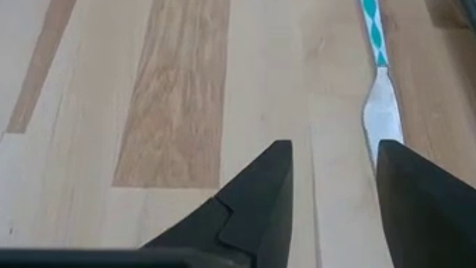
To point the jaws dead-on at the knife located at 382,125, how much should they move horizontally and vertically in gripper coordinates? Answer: Right: 3.5 cm, then down: 4.8 cm.
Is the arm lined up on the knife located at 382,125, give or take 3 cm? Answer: No
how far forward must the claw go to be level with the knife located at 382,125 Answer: Approximately 11.5 cm.
